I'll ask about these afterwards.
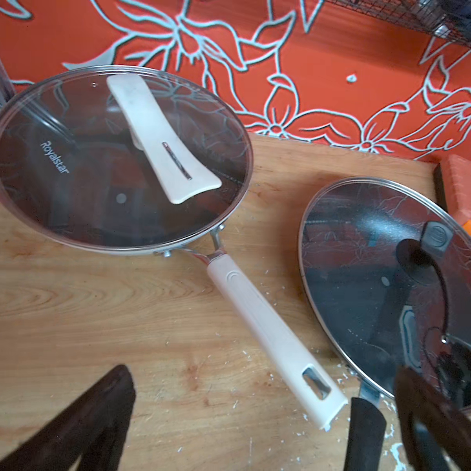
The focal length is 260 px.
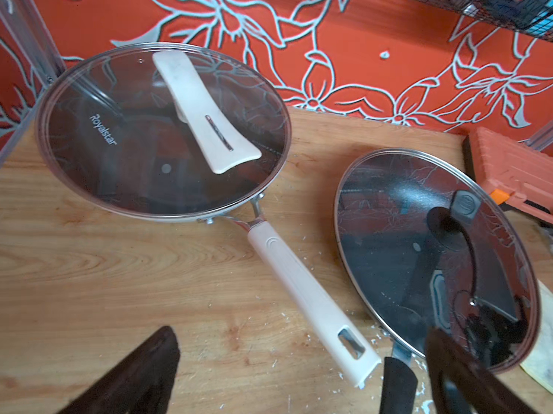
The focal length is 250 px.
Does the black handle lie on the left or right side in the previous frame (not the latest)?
Right.
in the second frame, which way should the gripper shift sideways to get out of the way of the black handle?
Left.
